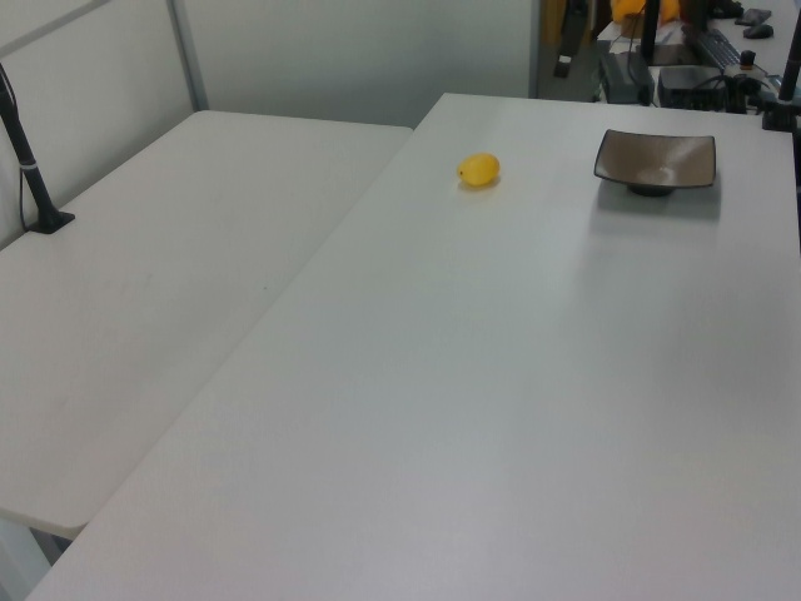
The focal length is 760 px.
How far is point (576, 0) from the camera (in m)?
1.104
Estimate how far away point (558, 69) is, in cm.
115.3
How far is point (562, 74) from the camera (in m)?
1.158
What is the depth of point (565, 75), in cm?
115.9
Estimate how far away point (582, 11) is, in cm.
110.9
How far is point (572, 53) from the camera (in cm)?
111.6
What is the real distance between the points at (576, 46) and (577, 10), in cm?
5.4
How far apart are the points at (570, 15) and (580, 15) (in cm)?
1.4
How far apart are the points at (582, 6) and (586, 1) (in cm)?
0.8
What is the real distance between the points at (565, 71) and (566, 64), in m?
0.012
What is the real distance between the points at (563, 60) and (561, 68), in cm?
1.1
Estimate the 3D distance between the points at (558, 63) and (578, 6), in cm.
8.4
